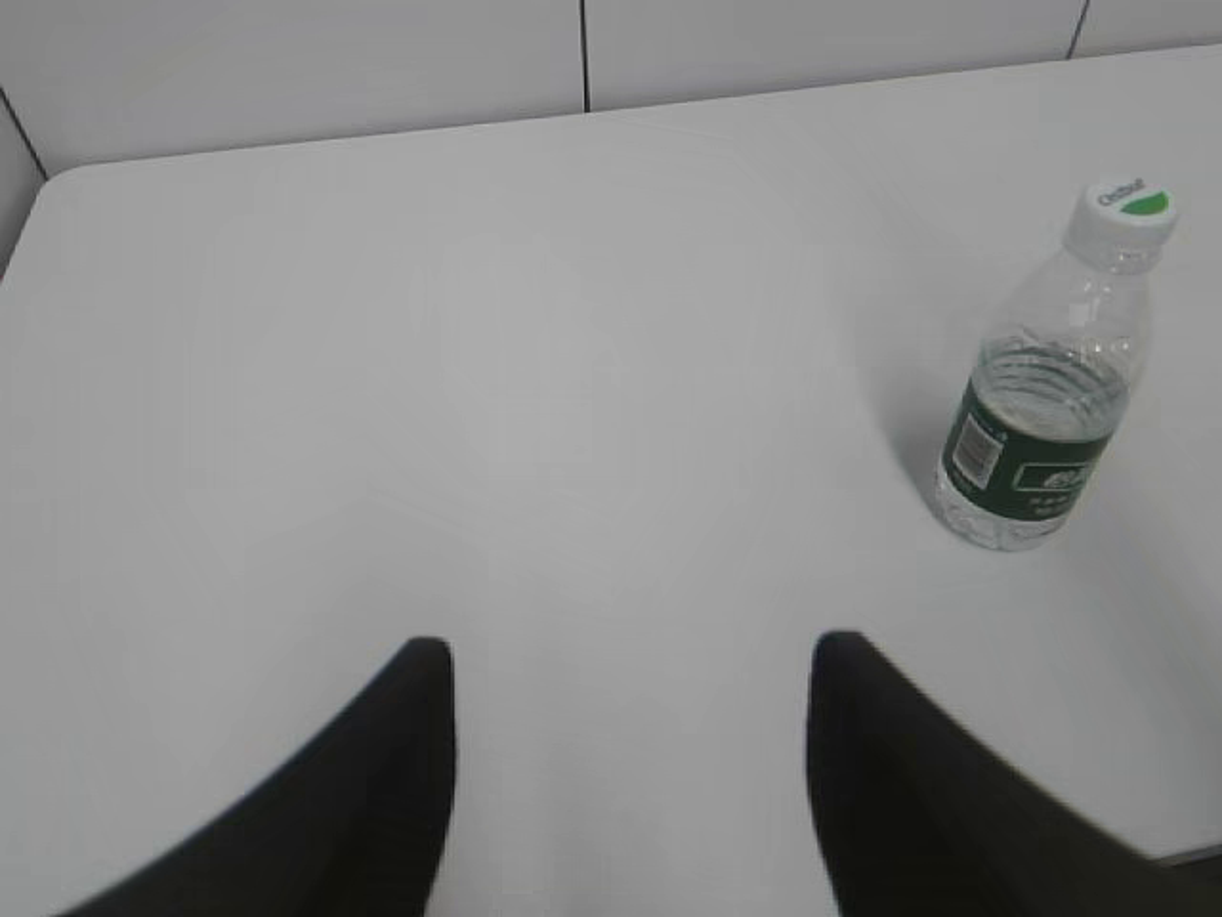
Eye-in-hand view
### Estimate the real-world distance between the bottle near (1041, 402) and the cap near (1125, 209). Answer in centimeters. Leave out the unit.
7.5

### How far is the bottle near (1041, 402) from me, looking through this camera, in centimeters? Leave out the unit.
36.6

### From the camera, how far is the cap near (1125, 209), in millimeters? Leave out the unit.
337

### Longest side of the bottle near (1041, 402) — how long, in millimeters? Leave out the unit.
165

